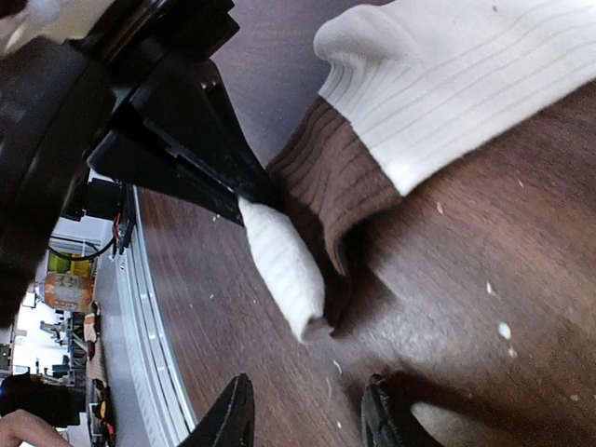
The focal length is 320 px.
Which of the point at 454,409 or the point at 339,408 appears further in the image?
the point at 339,408

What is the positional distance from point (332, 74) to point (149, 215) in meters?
0.29

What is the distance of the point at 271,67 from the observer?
185mm

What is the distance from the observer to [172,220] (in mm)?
268

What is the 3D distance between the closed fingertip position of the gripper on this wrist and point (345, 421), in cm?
2.4

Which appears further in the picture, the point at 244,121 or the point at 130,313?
the point at 130,313

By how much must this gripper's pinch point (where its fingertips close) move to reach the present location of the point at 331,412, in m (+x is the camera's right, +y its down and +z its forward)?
(0.009, 0.018, 0.013)

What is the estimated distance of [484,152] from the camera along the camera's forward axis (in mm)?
81

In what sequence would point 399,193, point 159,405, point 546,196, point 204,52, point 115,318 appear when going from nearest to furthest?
point 546,196, point 399,193, point 204,52, point 159,405, point 115,318

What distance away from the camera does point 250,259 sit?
0.530 feet

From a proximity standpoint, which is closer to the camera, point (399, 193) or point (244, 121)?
point (399, 193)

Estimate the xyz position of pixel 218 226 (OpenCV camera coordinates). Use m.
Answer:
(-0.053, 0.003, 0.196)

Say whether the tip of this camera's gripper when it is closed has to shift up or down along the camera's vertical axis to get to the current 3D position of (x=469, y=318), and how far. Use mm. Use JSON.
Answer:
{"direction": "up", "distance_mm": 27}

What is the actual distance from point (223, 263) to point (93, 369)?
0.54m

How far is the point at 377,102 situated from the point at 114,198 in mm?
455

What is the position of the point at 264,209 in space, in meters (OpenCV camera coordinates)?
(-0.015, -0.004, 0.124)

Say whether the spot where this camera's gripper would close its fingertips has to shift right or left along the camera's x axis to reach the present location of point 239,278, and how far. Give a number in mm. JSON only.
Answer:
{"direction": "left", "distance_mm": 35}

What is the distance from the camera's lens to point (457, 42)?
8.9cm

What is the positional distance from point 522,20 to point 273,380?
0.570 ft

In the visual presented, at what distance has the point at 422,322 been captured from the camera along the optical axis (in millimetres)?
88

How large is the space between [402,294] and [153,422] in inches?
11.27

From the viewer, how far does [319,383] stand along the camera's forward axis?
0.11 metres

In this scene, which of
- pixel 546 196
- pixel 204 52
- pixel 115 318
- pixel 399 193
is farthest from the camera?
pixel 115 318

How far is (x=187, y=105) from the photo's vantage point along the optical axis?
9.2 cm

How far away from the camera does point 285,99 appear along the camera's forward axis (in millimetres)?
164

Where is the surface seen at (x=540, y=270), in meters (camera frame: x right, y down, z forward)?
(0.061, 0.013, 0.064)

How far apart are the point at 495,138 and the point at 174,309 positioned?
241 mm
